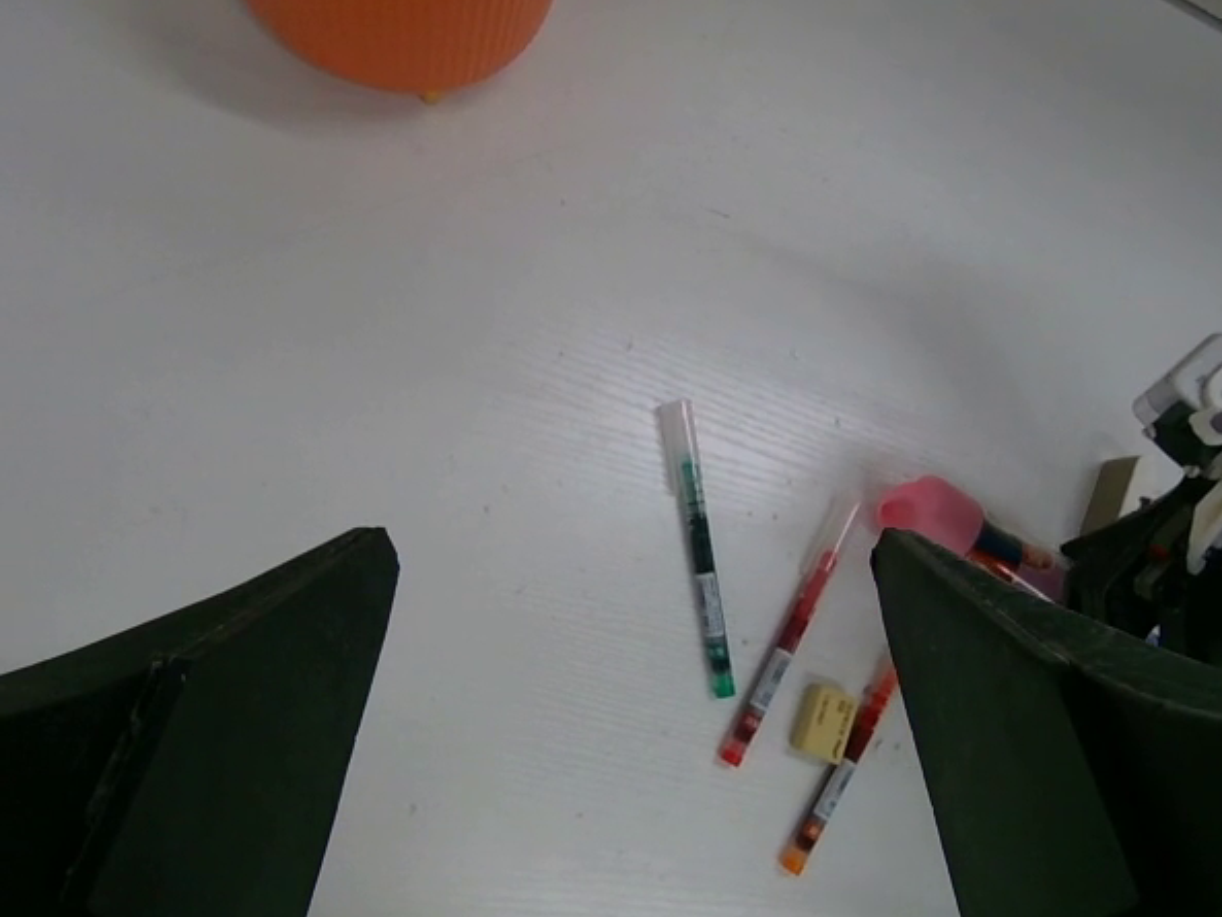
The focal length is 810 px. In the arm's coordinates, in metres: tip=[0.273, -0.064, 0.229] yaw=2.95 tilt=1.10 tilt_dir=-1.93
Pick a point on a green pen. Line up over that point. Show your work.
Green pen: at (674, 415)
Going straight down, the gripper lands at: (503, 582)
Error right in the image ~ 0.079 m
Error up in the image ~ 0.080 m
Image right, in the arm's axes = (cos(yaw), sin(yaw)) = (cos(2.95), sin(2.95)) = (-0.982, 0.190)
Image up, in the arm's axes = (-sin(yaw), cos(yaw)) = (-0.190, -0.982)
Move = error right * image right + error up * image up = 0.079 * (-0.982, 0.190) + 0.080 * (-0.190, -0.982) = (-0.093, -0.064) m
Target = tip + move = (0.273, -0.064) + (-0.093, -0.064) = (0.180, -0.128) m
Length of the move = sqrt((-0.093)**2 + (-0.064)**2) = 0.113 m
Lined up before moving (within 0.02 m)? 0.113 >= 0.02, so no
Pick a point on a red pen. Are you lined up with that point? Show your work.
Red pen: at (827, 549)
Going straight down, the gripper lands at: (503, 582)
Error right in the image ~ 0.160 m
Error up in the image ~ 0.016 m
Image right, in the arm's axes = (cos(yaw), sin(yaw)) = (cos(2.95), sin(2.95)) = (-0.982, 0.190)
Image up, in the arm's axes = (-sin(yaw), cos(yaw)) = (-0.190, -0.982)
Move = error right * image right + error up * image up = 0.160 * (-0.982, 0.190) + 0.016 * (-0.190, -0.982) = (-0.160, 0.015) m
Target = tip + move = (0.273, -0.064) + (-0.160, 0.015) = (0.113, -0.049) m
Length of the move = sqrt((-0.160)**2 + 0.015**2) = 0.161 m
Lined up (within 0.02 m)? 0.161 >= 0.02, so no
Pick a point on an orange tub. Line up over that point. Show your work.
Orange tub: at (423, 23)
Going straight down, the gripper lands at: (503, 582)
Error right in the image ~ -0.044 m
Error up in the image ~ 0.202 m
Image right, in the arm's axes = (cos(yaw), sin(yaw)) = (cos(2.95), sin(2.95)) = (-0.982, 0.190)
Image up, in the arm's axes = (-sin(yaw), cos(yaw)) = (-0.190, -0.982)
Move = error right * image right + error up * image up = -0.044 * (-0.982, 0.190) + 0.202 * (-0.190, -0.982) = (0.005, -0.207) m
Target = tip + move = (0.273, -0.064) + (0.005, -0.207) = (0.278, -0.271) m
Length of the move = sqrt(0.005**2 + (-0.207)**2) = 0.207 m
Lined up before moving (within 0.02 m)? 0.207 >= 0.02, so no
